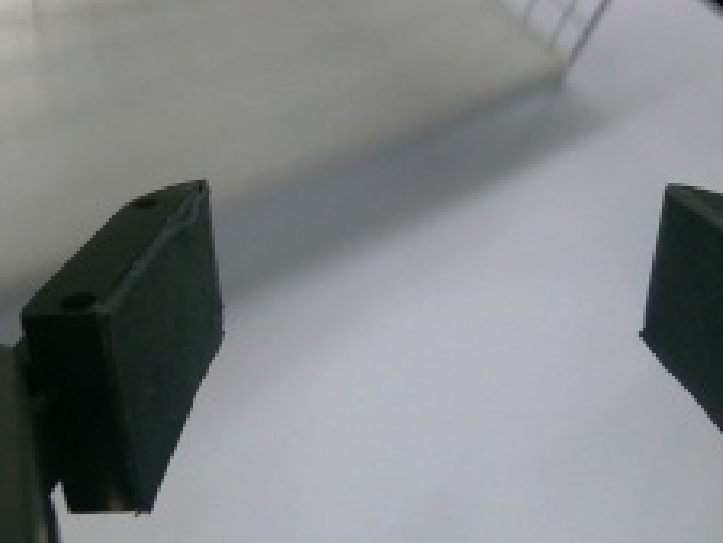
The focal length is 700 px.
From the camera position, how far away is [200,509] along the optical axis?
232mm

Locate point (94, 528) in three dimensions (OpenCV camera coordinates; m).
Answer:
(-0.082, 0.079, 0.221)

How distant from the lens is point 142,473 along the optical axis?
81 millimetres

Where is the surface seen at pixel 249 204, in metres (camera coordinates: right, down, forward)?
(-0.050, -0.030, 0.312)

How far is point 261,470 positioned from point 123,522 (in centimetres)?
4.6

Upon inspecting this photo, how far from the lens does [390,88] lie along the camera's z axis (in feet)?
1.188

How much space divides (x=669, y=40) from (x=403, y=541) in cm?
44.4

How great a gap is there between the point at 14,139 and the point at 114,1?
105 millimetres

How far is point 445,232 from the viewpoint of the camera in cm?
33.5

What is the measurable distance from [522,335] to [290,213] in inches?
4.62

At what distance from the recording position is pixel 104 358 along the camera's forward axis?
0.243 feet

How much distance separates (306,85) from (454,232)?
0.104 metres

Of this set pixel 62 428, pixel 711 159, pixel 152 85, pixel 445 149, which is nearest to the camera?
pixel 62 428

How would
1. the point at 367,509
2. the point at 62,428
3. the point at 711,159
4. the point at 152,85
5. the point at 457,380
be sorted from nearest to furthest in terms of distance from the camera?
1. the point at 62,428
2. the point at 367,509
3. the point at 457,380
4. the point at 152,85
5. the point at 711,159

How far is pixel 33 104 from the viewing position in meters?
0.294

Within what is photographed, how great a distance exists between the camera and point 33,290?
25.5 centimetres

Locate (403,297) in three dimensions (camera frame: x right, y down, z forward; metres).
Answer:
(0.018, 0.011, 0.305)

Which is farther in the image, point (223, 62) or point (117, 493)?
point (223, 62)

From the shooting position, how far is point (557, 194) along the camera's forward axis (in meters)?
0.374

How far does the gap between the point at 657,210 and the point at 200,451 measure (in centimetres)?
28.4

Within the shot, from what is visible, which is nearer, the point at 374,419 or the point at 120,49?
the point at 374,419

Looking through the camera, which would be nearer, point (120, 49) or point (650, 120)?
point (120, 49)

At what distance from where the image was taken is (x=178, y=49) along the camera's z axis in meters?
0.336
